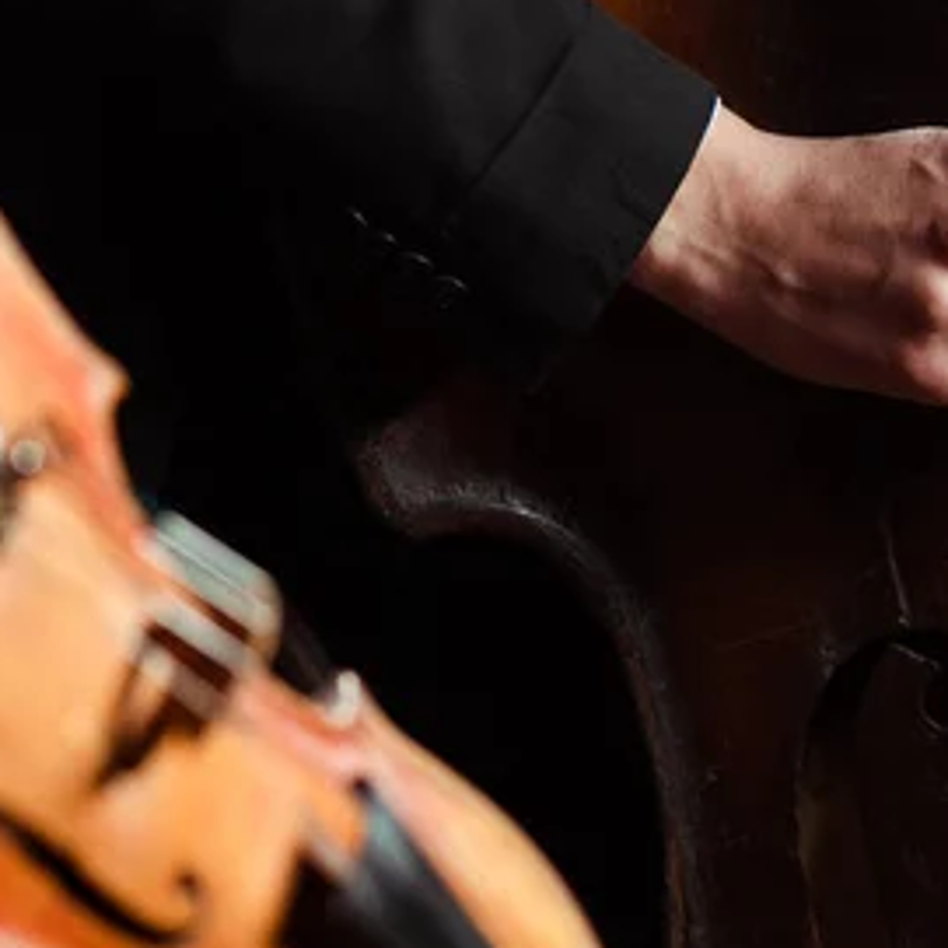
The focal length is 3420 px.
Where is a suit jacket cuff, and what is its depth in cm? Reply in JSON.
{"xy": [578, 187], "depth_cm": 98.6}
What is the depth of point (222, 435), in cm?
109.4
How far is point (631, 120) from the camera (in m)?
0.983
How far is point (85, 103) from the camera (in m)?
1.020
